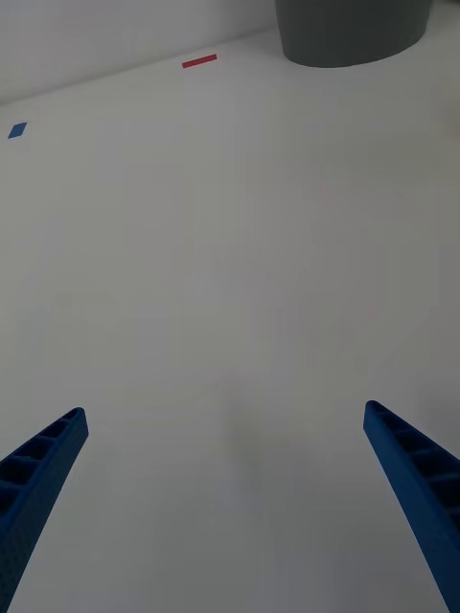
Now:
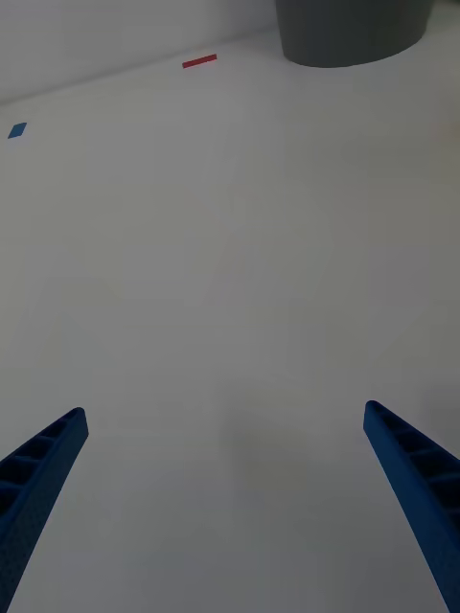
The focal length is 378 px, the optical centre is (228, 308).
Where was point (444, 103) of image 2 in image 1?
[443, 104]
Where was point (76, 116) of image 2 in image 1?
[76, 116]
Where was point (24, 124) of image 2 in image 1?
[24, 125]
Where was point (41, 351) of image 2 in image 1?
[42, 352]
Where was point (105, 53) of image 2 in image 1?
[105, 52]
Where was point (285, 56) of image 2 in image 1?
[284, 54]
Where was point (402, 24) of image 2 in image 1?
[402, 24]
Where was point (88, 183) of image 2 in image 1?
[88, 183]
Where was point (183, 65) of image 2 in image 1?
[183, 65]
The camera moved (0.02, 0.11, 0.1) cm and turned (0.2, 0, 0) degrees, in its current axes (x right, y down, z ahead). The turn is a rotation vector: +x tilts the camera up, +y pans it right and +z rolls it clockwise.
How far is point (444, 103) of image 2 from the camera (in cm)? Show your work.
Same point in image 1: (443, 104)
Lens distortion: small
With the camera's turn undone = (443, 104) rotated by (-0.2, 0, 0) degrees = (443, 106)
Disparity in y = 106 - 103 = 3 px, too small to triangulate
Estimated depth ~ 31.2 cm
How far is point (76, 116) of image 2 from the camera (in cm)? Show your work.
Same point in image 1: (76, 116)
Lens distortion: small
With the camera's turn undone = (76, 116) rotated by (-0.2, 0, 0) degrees = (76, 118)
Disparity in y = 118 - 116 = 2 px, too small to triangulate
Estimated depth ~ 44.9 cm
